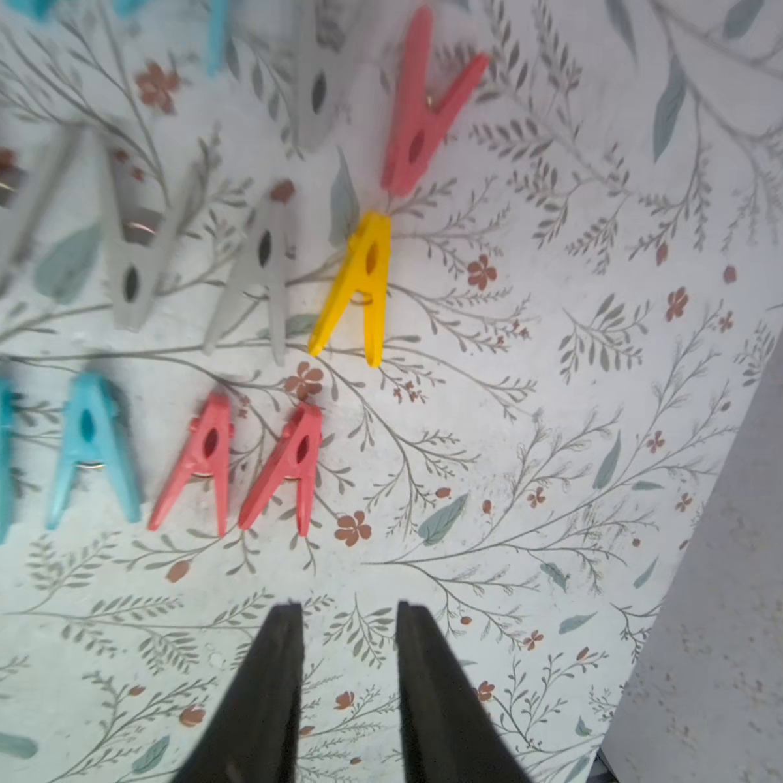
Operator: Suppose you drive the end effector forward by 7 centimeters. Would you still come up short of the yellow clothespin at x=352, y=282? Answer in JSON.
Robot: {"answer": true}
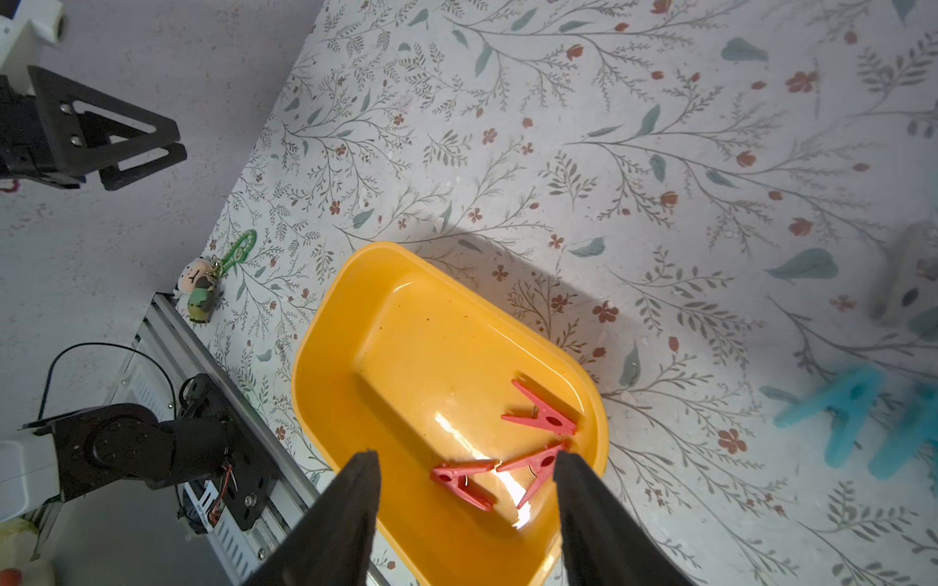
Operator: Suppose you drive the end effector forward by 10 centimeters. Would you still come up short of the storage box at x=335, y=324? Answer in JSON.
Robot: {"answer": true}
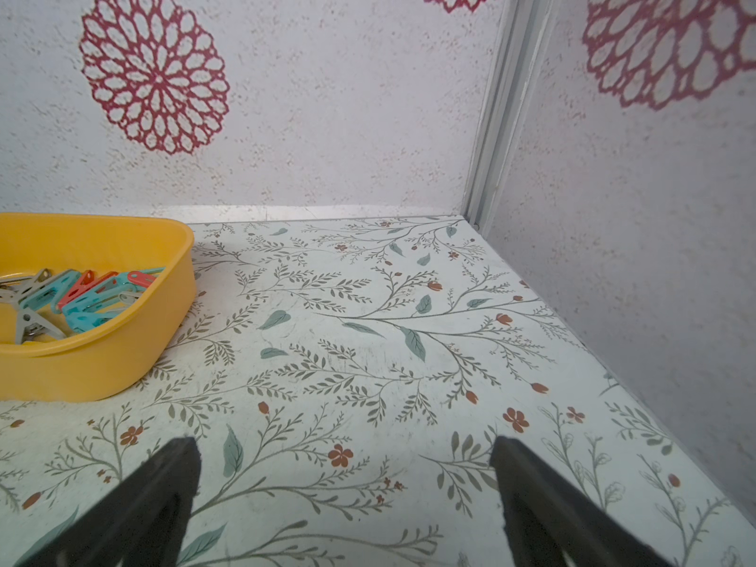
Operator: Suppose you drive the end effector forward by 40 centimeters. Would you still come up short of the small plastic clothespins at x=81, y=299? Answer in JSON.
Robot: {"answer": false}
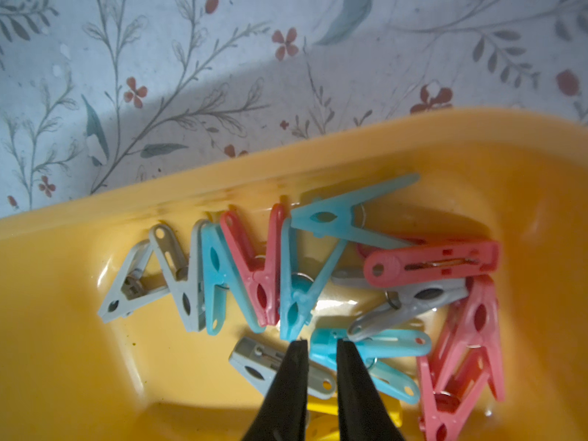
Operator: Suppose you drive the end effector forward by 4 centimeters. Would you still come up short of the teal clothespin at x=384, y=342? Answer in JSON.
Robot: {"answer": false}
